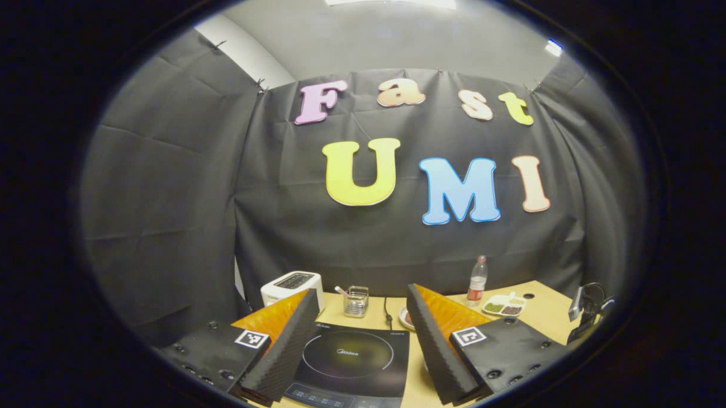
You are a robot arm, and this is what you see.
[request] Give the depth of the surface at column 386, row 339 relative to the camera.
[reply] The depth is 0.363 meters.
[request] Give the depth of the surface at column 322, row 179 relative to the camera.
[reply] The depth is 0.831 meters.
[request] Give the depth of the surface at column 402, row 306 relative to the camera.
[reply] The depth is 0.648 meters.
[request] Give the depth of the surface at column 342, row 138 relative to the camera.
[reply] The depth is 0.860 meters.
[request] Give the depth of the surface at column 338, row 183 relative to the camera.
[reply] The depth is 0.819 meters.
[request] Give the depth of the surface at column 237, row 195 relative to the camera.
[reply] The depth is 0.853 meters.
